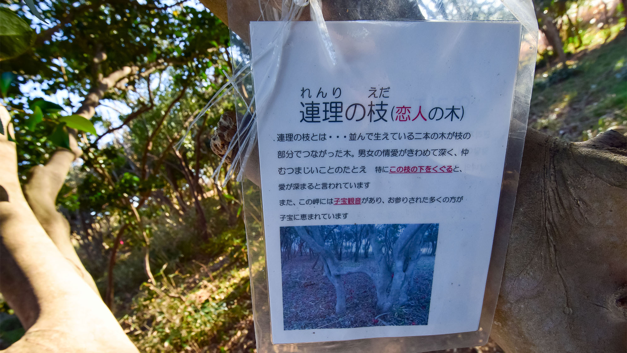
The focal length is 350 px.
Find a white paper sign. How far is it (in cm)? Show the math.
Location: (381, 174)
Opposite edges: (356, 338), (403, 24)
Size in pixels = √((403 − 356)² + (338 − 24)²) = 317 px
Physical size ≈ 27.7 cm
Distance from the camera = focal length × physical size ÷ size in pixels = 350 × 27.7 ÷ 317 = 30.6 cm
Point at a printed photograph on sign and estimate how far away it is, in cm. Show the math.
Location: (356, 274)
Opposite edges: (282, 280), (432, 268)
Size in pixels = √((432 − 282)² + (280 − 268)²) = 150 px
Physical size ≈ 14.3 cm
Distance from the camera = focal length × physical size ÷ size in pixels = 350 × 14.3 ÷ 150 = 33.4 cm
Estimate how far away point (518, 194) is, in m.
0.337
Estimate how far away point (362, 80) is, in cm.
28.7
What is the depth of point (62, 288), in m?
0.369
